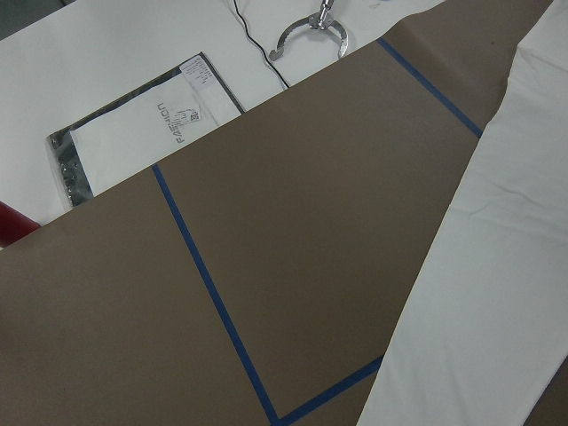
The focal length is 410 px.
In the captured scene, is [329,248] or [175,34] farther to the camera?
[175,34]

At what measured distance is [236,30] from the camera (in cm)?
87.4

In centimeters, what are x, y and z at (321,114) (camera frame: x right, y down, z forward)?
(5.4, -14.7, 60.3)

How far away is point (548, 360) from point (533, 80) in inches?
14.61

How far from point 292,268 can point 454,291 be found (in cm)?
18.7

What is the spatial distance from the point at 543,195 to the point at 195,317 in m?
0.442

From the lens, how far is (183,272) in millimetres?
531

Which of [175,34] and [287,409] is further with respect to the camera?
[175,34]

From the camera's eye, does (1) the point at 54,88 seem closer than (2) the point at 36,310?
No

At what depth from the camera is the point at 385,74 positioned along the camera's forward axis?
61.4 cm

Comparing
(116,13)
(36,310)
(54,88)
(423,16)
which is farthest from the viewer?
(116,13)

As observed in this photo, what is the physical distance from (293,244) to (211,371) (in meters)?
0.177

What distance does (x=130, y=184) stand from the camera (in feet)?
1.997

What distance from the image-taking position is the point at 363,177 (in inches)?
21.46

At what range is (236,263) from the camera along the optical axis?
525 millimetres

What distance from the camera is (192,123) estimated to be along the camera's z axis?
777mm

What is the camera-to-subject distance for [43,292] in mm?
555

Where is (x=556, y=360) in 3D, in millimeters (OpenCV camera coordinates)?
(274, 146, 413)

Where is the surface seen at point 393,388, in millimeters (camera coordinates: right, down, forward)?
(114, 180, 430)

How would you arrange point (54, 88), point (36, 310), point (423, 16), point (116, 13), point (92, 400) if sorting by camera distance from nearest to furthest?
1. point (92, 400)
2. point (36, 310)
3. point (423, 16)
4. point (54, 88)
5. point (116, 13)

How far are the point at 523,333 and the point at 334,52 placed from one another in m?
0.589

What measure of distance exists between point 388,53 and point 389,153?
18.3 cm

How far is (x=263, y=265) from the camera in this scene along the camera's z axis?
0.516 metres
